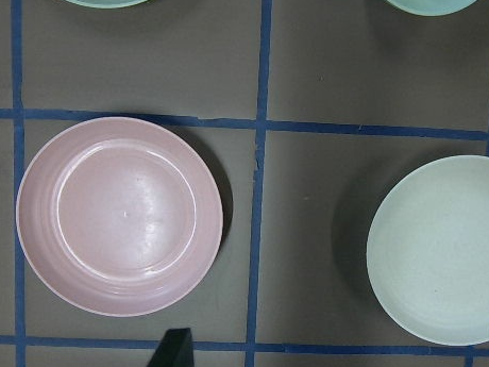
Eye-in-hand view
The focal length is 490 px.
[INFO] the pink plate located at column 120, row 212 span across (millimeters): 203
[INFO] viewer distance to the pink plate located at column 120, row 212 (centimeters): 51
